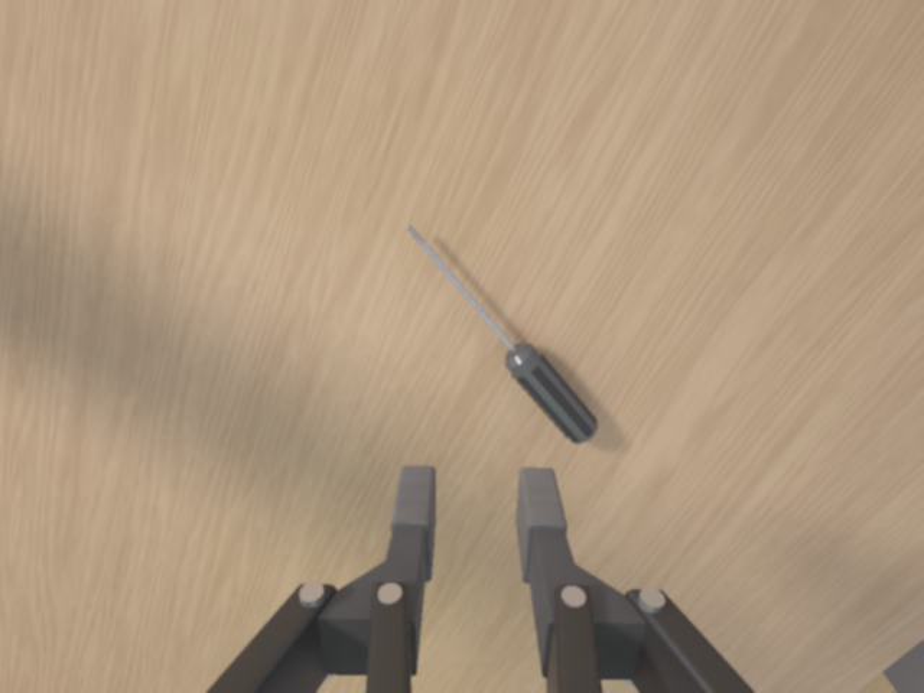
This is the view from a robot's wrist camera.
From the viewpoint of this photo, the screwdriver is 24.9 cm away.
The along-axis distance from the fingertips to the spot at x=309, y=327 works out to 12.6 cm.
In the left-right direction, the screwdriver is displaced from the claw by 2.9 cm to the right.
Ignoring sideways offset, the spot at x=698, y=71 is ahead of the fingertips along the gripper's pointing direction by 12.7 cm.
